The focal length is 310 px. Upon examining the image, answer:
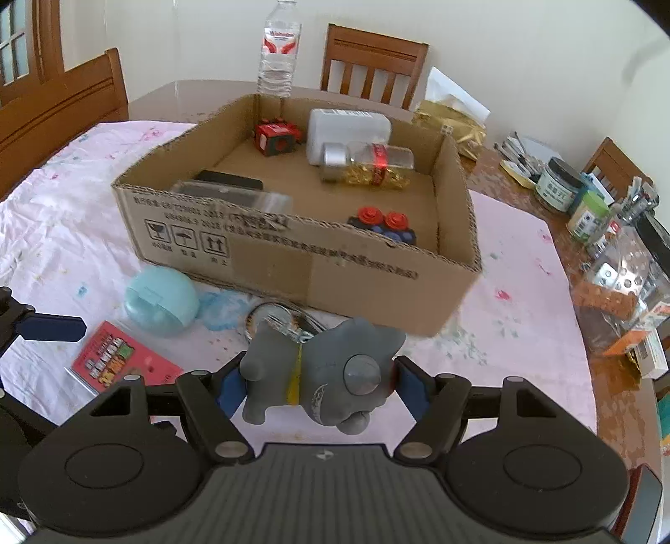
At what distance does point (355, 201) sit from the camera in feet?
0.964

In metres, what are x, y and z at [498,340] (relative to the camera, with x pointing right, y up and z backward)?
(0.145, -0.044, -0.229)

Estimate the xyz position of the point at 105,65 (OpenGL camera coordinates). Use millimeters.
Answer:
(-459, 464, -400)

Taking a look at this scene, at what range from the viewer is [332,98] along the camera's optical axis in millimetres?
556

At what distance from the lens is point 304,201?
0.934 feet

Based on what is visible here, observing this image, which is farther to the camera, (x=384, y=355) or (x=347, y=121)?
(x=347, y=121)

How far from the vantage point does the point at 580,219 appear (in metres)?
0.354

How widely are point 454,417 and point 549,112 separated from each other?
1.482m

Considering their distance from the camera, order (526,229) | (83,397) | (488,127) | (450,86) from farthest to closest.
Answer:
1. (488,127)
2. (450,86)
3. (526,229)
4. (83,397)

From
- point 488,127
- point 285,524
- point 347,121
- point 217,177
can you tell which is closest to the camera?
point 285,524

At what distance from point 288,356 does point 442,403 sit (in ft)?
0.221

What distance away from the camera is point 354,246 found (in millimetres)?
167

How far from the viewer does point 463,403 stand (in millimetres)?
75

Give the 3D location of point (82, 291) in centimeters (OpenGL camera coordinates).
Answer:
(-20.1, -0.4, -20.2)

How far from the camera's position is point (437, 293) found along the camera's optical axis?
0.178m

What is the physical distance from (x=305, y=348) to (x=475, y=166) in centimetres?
46.5

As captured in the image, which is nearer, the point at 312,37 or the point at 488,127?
the point at 312,37

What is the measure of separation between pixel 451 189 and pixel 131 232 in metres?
0.277

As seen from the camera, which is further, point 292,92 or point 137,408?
point 292,92

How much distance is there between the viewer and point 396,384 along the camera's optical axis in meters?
0.120

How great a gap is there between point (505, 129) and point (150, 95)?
130.8cm

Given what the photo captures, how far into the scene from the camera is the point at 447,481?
1.81 inches

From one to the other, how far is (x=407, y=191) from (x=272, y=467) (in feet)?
1.053
